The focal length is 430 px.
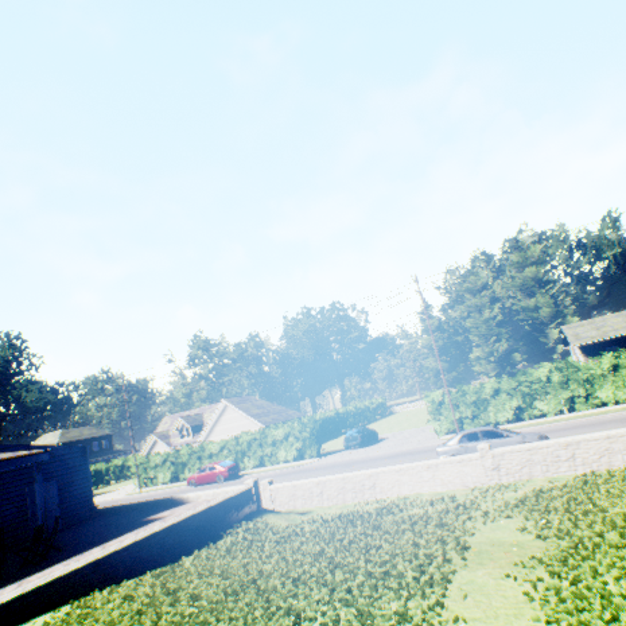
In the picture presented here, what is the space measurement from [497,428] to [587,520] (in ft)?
36.3

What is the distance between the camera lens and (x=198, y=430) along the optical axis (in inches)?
2227

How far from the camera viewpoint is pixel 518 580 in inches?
239

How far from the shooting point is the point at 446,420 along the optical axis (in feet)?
104

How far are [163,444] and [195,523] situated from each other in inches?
1856

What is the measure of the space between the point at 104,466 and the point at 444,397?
56.0 metres

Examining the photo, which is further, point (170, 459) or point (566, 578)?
point (170, 459)

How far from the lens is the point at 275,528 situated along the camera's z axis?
1497 cm

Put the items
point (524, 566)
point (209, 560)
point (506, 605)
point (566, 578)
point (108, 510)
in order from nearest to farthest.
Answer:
point (506, 605) → point (566, 578) → point (524, 566) → point (209, 560) → point (108, 510)

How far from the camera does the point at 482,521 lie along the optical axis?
10.1 metres

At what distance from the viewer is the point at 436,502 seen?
47.7ft

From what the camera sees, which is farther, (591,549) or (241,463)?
(241,463)

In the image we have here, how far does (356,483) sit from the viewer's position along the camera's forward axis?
18001mm

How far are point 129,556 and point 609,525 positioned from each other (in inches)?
466

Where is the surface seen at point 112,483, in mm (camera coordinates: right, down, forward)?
(-29808, 25765, 63695)

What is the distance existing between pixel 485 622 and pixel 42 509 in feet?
52.1

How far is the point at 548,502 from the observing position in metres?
11.0

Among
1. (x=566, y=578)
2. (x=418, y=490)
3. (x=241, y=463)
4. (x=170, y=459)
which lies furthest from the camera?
(x=170, y=459)

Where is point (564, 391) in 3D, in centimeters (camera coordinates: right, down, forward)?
(1698, 540, 2847)

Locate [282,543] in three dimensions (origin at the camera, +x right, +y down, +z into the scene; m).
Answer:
(-0.89, 6.71, 12.18)

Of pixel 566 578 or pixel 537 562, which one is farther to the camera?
pixel 537 562

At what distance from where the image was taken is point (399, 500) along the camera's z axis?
1615 centimetres

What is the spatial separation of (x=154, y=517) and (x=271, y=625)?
12719 mm
